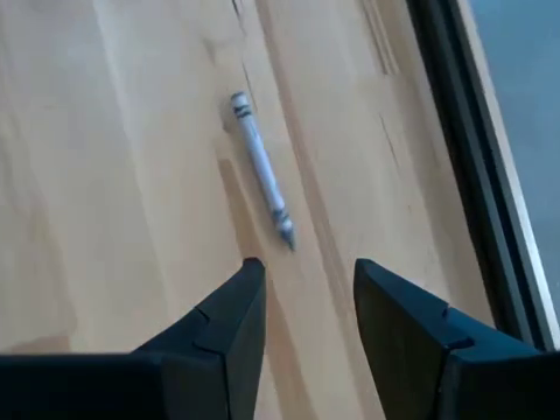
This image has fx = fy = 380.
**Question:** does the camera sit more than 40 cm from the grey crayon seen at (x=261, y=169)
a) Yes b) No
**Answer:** b) No

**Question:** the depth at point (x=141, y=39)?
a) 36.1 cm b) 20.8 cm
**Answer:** b) 20.8 cm

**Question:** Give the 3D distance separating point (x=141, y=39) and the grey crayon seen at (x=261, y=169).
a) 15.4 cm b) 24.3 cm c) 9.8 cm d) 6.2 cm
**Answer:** c) 9.8 cm

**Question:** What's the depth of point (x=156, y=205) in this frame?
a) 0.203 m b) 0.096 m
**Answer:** a) 0.203 m

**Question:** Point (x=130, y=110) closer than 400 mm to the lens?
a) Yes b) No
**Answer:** a) Yes

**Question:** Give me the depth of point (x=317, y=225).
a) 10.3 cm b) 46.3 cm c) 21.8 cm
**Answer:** c) 21.8 cm

